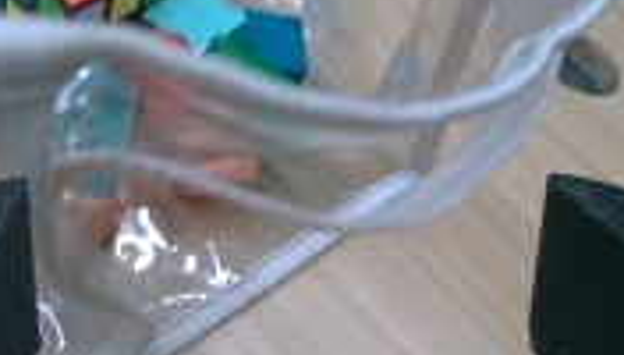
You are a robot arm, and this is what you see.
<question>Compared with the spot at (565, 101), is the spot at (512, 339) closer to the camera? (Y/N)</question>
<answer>Y</answer>
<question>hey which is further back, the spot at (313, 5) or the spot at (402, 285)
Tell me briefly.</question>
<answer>Probably the spot at (313, 5).</answer>
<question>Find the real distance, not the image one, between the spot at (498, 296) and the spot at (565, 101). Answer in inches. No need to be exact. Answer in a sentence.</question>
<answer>I get 5 inches.</answer>
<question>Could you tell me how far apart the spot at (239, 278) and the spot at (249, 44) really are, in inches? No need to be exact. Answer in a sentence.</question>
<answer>The distance is about 4 inches.</answer>
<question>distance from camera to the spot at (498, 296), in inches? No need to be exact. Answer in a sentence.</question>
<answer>Its depth is about 13 inches.</answer>
